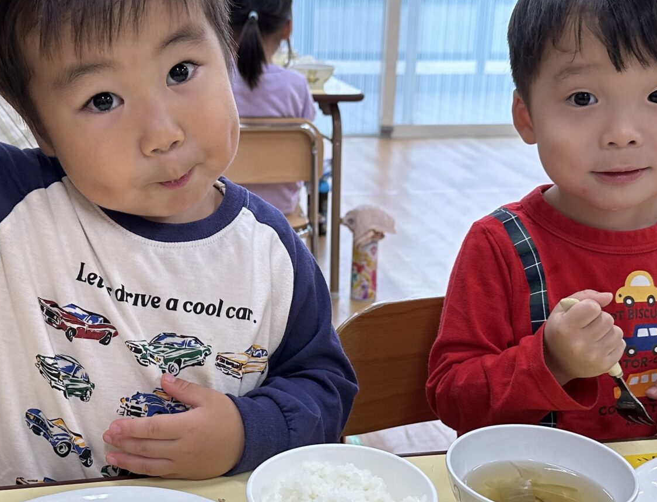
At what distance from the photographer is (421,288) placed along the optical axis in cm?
359

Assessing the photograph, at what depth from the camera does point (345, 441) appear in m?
1.53

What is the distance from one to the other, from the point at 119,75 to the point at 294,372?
0.41m

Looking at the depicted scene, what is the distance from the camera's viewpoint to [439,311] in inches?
46.5

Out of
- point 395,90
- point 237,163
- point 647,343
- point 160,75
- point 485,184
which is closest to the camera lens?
point 160,75

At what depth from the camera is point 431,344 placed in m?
1.20

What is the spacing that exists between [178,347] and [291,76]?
221cm

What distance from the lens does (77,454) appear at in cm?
97

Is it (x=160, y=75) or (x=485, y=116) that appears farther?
(x=485, y=116)

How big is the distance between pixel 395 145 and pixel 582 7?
223 inches

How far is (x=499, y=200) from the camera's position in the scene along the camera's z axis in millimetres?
5047

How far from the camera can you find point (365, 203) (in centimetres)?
494

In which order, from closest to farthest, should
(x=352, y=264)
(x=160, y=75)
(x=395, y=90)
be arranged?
1. (x=160, y=75)
2. (x=352, y=264)
3. (x=395, y=90)

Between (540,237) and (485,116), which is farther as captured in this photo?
(485,116)

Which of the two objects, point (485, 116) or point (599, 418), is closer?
point (599, 418)

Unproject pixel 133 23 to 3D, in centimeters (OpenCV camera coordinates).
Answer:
(-19, -22, 79)

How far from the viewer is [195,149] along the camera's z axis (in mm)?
852

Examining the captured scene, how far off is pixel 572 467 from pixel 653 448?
15cm

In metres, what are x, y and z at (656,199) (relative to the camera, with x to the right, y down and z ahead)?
(0.48, -0.08, 1.28)

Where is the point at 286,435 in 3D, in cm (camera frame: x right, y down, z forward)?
(-4, 20, 88)

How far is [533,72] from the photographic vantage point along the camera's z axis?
45.4 inches

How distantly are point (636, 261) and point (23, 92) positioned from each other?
2.82 ft

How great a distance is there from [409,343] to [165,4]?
1.93 ft
